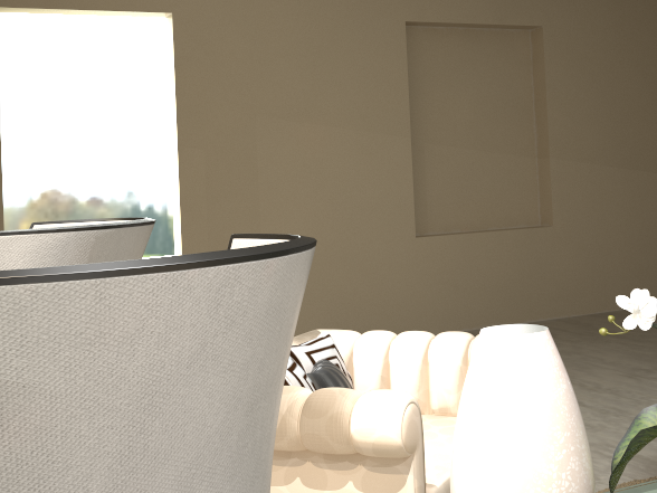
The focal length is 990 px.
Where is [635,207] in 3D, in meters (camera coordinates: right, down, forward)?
(2.13, -0.26, 6.74)

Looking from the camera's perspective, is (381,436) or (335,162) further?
(335,162)

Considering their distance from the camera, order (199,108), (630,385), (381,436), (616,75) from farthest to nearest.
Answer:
(616,75) → (199,108) → (630,385) → (381,436)

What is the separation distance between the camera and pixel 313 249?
724 mm

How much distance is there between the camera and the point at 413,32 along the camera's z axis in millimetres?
6182

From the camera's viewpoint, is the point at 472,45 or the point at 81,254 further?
the point at 472,45

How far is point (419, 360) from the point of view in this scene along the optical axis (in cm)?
269

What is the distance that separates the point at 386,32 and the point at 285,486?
167 inches

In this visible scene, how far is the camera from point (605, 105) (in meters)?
6.61

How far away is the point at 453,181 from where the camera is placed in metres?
6.33

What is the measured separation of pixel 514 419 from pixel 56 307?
48.9 inches

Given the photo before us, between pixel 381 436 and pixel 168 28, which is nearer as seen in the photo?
pixel 381 436

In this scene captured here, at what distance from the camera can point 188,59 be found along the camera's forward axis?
5.49 m

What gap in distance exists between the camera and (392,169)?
6000 millimetres

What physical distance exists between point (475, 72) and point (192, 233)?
2166 millimetres

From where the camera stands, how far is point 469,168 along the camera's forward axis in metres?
6.38

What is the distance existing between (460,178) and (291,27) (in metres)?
1.51

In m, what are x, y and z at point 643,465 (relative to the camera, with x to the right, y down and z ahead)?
(1.03, 0.72, 3.25)

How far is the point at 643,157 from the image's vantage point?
675 centimetres

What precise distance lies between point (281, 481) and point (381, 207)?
3.93 metres

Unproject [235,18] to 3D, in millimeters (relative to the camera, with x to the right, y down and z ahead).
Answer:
(-530, -1290, 5578)

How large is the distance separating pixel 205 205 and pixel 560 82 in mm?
2548

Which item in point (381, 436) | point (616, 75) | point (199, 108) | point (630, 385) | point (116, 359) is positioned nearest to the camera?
point (116, 359)
